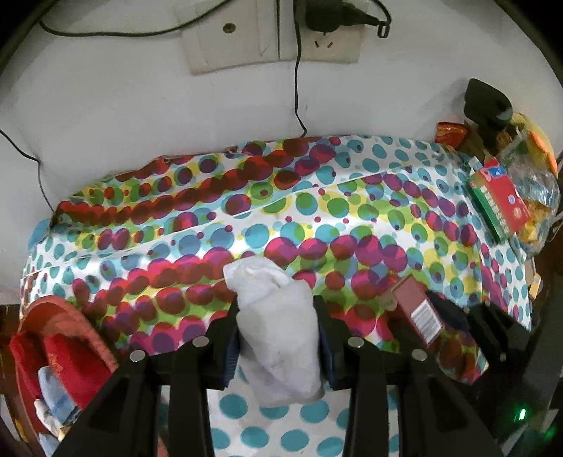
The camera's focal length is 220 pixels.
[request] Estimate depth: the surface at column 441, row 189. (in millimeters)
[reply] 232
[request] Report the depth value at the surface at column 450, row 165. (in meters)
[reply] 0.236
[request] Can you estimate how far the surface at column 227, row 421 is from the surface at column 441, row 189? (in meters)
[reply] 0.366
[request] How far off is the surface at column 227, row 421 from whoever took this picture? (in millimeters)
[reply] 134
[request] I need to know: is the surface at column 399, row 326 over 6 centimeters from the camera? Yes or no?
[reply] yes
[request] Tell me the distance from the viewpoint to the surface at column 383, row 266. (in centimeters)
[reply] 19.1
